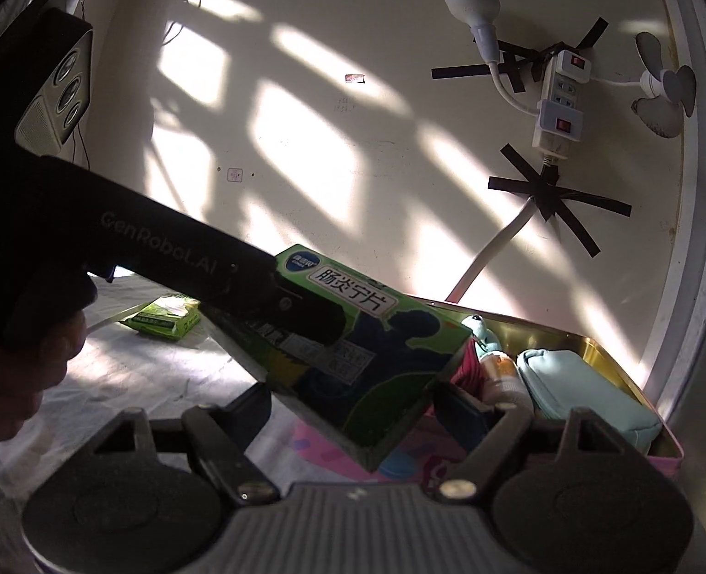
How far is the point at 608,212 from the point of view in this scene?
0.40m

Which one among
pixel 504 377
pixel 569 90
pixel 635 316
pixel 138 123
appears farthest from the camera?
pixel 138 123

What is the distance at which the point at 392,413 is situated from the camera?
112mm

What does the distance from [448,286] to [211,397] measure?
0.36 meters

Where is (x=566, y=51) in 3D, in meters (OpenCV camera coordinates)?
(0.275, -0.314, 0.301)

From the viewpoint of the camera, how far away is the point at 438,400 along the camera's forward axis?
12.1cm

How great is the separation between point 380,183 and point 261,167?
0.678 feet

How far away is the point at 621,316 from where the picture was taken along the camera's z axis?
418 mm

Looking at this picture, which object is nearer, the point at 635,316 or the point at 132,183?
the point at 635,316

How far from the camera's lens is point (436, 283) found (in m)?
0.50

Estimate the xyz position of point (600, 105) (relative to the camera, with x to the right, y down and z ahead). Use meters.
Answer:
(0.368, -0.281, 0.360)

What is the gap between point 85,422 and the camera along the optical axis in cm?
20.5

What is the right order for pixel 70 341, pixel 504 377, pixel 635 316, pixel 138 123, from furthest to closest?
pixel 138 123, pixel 635 316, pixel 504 377, pixel 70 341

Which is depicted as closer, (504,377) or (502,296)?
(504,377)

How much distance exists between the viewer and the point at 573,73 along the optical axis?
314mm

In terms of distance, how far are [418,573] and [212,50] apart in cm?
75.3

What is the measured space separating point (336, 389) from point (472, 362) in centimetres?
18.9

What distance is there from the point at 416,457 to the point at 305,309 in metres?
0.13

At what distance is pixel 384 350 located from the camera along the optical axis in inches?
5.18

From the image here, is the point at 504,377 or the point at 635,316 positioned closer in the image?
the point at 504,377

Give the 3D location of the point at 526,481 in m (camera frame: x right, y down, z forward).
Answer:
(0.033, 0.036, 0.051)

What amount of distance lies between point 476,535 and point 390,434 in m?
0.07

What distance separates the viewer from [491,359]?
32.2cm
